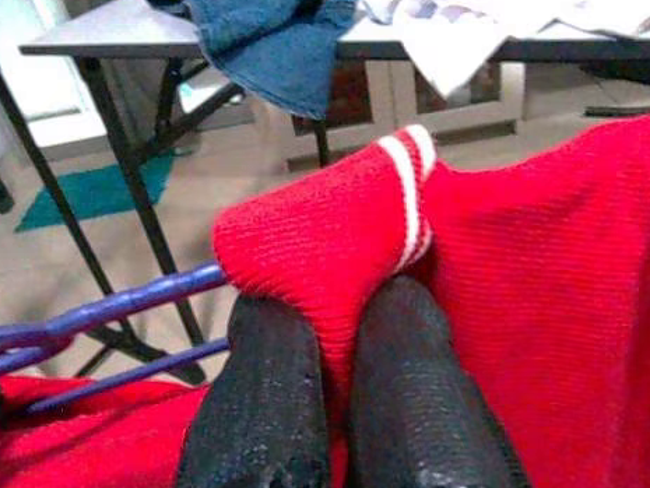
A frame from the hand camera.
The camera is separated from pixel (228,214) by eight centimetres.
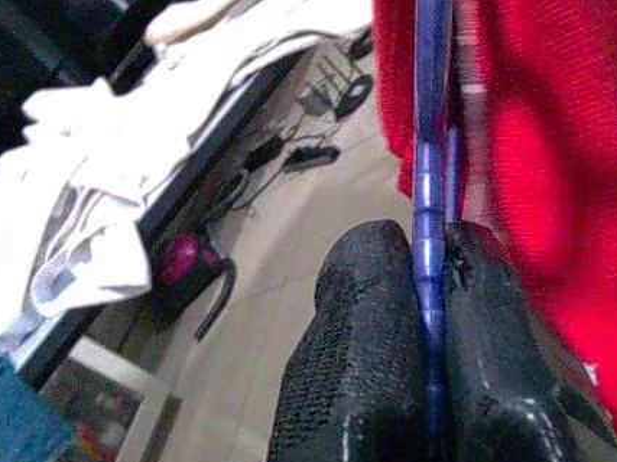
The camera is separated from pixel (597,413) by six centimetres.
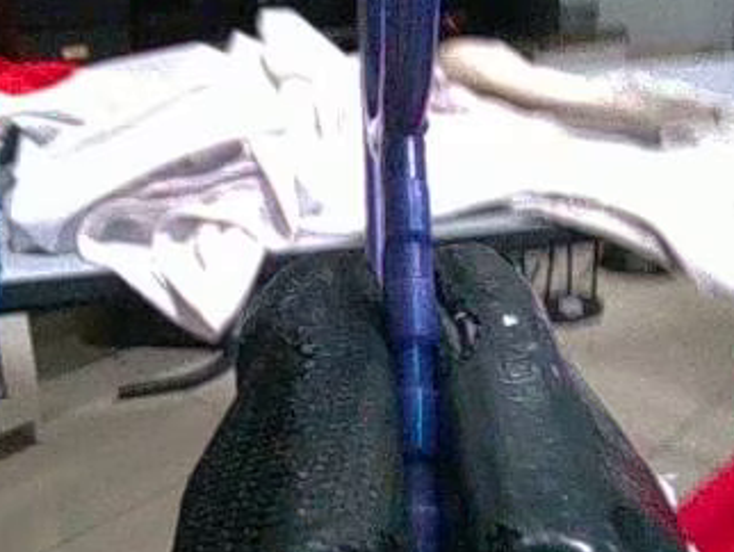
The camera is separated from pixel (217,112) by fifty-eight centimetres.
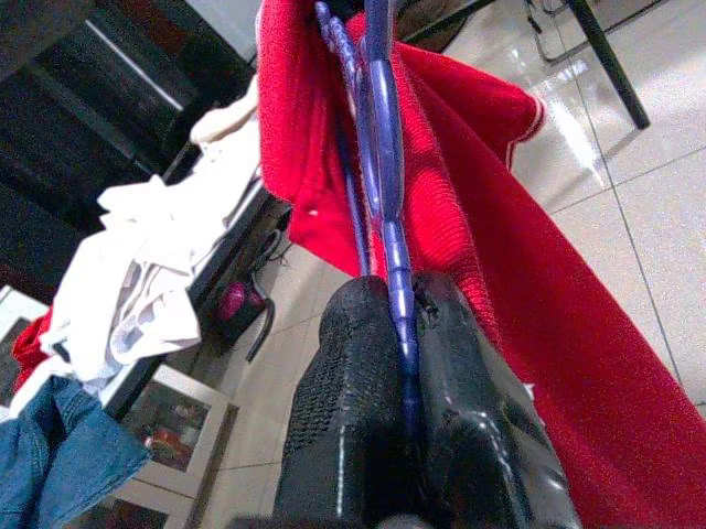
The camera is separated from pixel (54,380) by fifty-one centimetres.
